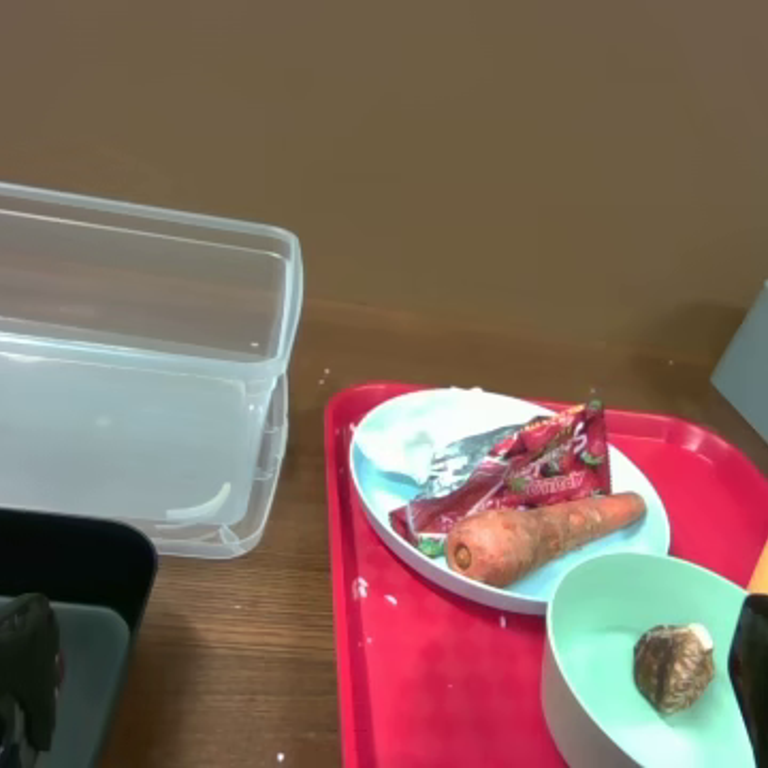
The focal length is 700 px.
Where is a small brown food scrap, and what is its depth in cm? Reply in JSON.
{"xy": [673, 651], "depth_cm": 29.0}
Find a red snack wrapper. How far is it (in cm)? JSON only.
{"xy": [545, 468], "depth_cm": 37.7}
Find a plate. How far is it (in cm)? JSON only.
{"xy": [483, 408], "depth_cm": 45.7}
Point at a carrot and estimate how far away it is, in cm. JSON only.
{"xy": [502, 542], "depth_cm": 31.9}
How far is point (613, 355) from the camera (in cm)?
63.9
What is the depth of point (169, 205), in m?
0.567
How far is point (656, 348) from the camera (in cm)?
67.6
